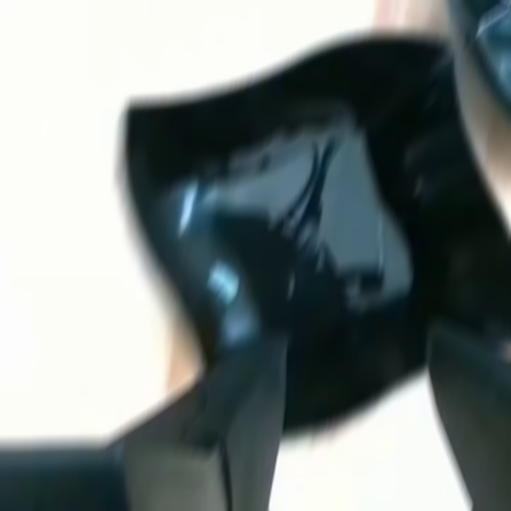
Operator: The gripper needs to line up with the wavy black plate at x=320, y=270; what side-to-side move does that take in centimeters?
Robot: It's 0.7 cm left.
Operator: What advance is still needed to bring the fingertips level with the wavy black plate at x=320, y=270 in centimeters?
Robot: Roughly 3.3 cm ahead of the tips.
